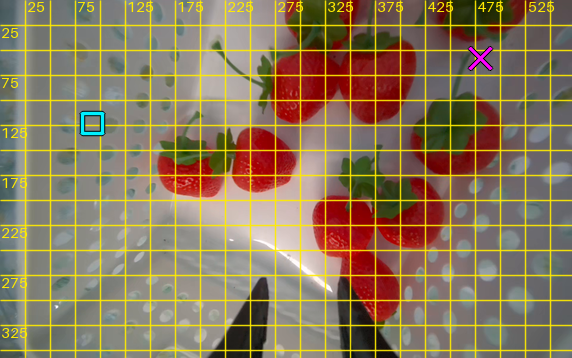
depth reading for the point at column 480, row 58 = 4.5 inches
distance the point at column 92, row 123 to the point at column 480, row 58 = 8.3 inches
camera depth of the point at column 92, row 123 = 3.9 inches
